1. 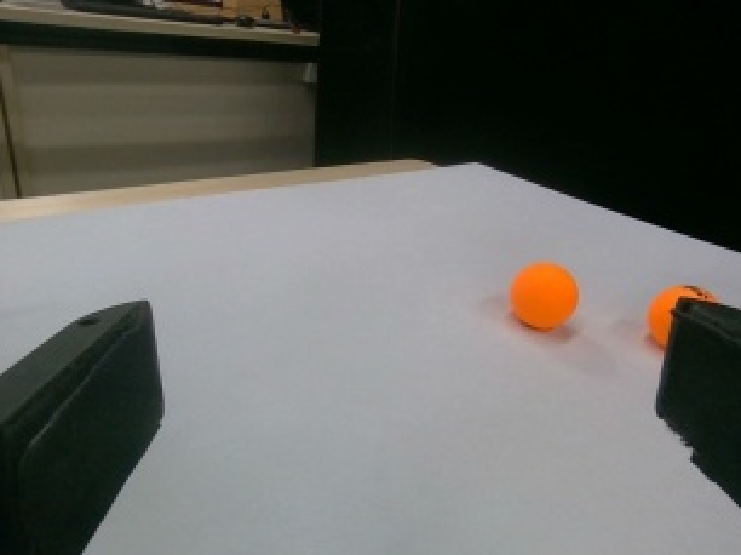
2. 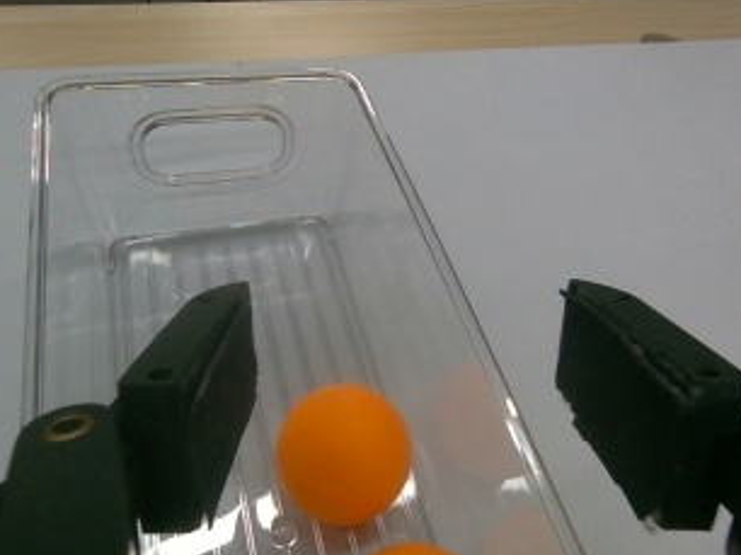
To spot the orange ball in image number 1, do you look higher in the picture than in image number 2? yes
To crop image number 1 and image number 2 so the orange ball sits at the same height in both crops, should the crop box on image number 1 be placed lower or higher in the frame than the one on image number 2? higher
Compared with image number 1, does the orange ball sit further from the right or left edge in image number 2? right
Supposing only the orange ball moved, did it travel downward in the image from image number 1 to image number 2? yes
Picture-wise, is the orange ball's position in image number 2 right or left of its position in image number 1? left
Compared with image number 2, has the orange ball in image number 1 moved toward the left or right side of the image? right
